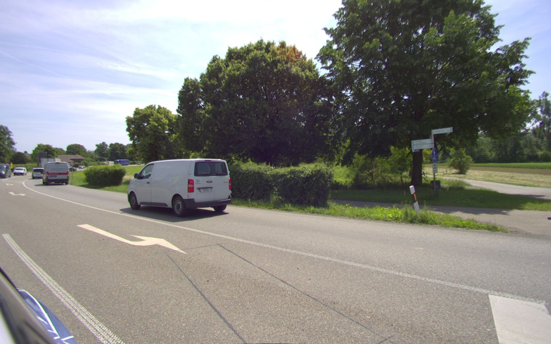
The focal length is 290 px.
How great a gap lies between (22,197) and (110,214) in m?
13.2

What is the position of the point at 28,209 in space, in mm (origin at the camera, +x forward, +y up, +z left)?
(12209, -1590, 10359)

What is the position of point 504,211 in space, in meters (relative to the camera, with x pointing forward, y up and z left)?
(9.74, -1.35, -7.94)

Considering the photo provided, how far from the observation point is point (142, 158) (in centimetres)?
3409

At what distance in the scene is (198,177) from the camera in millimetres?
8590

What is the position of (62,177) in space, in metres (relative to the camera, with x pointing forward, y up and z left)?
(30.91, -0.66, 22.59)

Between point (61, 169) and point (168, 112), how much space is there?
1272cm

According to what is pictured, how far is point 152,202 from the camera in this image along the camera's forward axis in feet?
33.5

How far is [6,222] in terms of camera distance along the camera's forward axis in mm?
8963

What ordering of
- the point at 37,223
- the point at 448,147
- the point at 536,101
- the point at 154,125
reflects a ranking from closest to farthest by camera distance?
the point at 37,223 < the point at 536,101 < the point at 448,147 < the point at 154,125

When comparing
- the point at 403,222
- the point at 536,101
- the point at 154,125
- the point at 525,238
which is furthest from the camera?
the point at 154,125

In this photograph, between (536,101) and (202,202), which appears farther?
(536,101)

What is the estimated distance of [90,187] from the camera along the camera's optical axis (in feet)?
91.8

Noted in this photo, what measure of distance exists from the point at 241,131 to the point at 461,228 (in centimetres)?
1157

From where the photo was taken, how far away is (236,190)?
9270mm

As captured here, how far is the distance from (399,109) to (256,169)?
852 cm

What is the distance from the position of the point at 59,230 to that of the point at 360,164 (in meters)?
20.6

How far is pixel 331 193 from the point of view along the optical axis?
10779 millimetres

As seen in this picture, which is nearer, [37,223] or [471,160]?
[37,223]

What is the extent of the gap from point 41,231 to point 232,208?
5030 mm

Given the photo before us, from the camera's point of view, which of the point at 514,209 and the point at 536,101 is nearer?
the point at 514,209

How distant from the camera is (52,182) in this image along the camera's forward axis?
99.6 feet

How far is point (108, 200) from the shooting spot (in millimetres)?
15579
